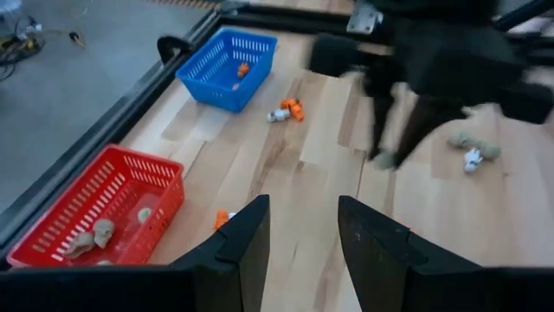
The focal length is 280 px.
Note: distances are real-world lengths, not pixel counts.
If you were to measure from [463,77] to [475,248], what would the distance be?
0.240 meters

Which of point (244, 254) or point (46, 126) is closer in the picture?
point (244, 254)

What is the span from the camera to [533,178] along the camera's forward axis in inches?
14.12

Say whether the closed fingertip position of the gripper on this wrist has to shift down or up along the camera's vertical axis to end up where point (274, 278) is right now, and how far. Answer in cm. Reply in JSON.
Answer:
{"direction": "down", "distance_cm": 10.9}

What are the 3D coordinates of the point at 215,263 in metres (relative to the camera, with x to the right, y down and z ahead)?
(-0.013, 0.022, 0.058)

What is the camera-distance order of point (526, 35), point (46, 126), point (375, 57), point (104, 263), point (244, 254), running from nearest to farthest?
1. point (244, 254)
2. point (375, 57)
3. point (104, 263)
4. point (526, 35)
5. point (46, 126)

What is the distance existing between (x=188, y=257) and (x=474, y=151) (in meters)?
0.427

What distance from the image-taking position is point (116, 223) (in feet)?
1.126

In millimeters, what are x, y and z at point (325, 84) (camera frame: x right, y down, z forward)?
(80, -129, 490)

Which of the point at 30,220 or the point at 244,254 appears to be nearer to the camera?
the point at 244,254

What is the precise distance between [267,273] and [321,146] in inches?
7.53

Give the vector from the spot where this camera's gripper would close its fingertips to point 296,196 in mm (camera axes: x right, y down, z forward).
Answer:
(12, 29, 250)

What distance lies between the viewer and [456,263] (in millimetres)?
59

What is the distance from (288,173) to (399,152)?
163 millimetres

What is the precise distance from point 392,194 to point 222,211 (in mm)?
213

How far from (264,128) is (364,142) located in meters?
0.151

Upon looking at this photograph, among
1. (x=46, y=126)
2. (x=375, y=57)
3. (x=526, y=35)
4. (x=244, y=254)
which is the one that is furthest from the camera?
(x=46, y=126)

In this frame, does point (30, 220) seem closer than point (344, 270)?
No

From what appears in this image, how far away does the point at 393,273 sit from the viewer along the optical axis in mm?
66

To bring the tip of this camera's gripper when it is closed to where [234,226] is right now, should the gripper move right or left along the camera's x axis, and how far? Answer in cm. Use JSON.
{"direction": "left", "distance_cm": 2.3}

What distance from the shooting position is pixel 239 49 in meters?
0.524

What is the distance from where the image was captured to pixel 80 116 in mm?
1722

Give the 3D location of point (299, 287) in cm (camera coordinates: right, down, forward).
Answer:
(2.1, 13.5, 29.3)

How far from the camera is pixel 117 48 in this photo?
2175mm

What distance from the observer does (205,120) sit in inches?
17.76

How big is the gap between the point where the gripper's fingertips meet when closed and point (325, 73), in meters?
0.140

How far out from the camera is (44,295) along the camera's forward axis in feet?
0.118
